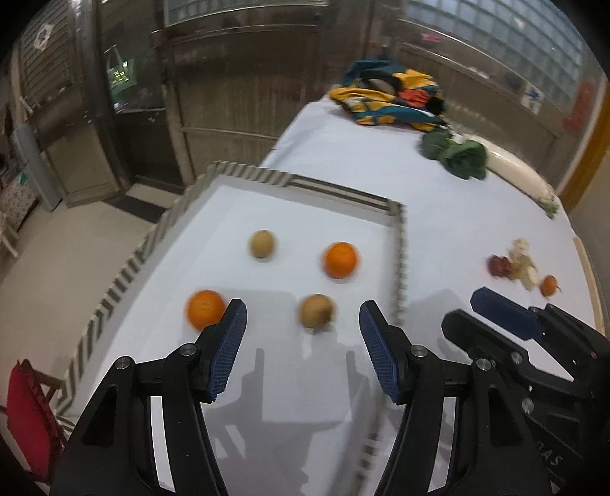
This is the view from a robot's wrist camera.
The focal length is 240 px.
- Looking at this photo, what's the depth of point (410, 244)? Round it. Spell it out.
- twenty-five centimetres
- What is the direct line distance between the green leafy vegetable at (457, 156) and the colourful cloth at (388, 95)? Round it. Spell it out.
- twenty-one centimetres
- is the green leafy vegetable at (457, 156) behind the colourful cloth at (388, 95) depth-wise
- no
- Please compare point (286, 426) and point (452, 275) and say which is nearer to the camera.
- point (286, 426)
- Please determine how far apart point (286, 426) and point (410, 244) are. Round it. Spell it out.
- twenty-two centimetres
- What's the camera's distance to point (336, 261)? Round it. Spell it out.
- twenty centimetres
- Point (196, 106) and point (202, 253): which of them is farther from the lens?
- point (196, 106)
